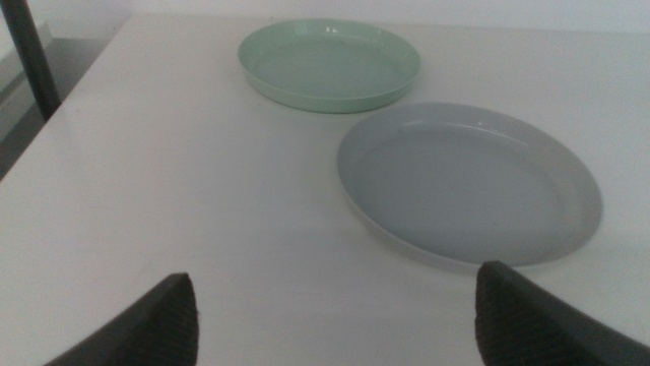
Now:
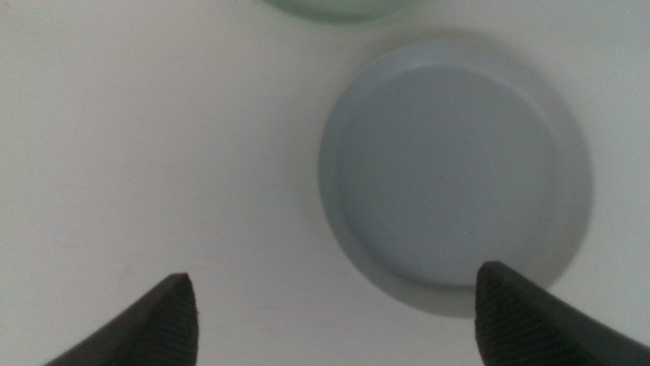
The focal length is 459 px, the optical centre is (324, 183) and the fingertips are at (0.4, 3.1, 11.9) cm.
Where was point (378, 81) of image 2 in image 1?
[377, 133]
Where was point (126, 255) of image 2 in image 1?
[148, 253]
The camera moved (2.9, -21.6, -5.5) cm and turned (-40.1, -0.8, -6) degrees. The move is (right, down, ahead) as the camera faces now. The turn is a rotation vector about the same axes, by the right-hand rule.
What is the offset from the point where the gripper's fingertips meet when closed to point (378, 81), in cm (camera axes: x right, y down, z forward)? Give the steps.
Match in image 1: (377, 133)
Lens distortion: small
Corrected for the turn = (377, 133) rotated by (40.1, 0.8, 6) degrees = (438, -286)
Shift in y = -286 - 81 = -367 px
Pixels from centre = -286 - 183 = -469 px
Depth = (focal length * move down - pixels from centre * move ahead) / shift = (459 * (-21.6) - (-469) * (-5.5)) / (-367) = (-9914.4 - 2579.5) / (-367) = -12493.9 / (-367) = 34.0 cm
Right of the camera = (x - centre x) * depth / focal length = (378 - 324) * 34.0 / 459 = 4.0 cm
Down from the camera = (y - centre y) * depth / focal length = (81 - 183) * 34.0 / 459 = -7.6 cm
From the fingertips = (right, down, depth) - fingertips = (4.0, -7.6, 34.0) - (0.4, 3.1, 11.9) = (3.6, -10.7, 22.1) cm
Is that point where the fingertips would close? no
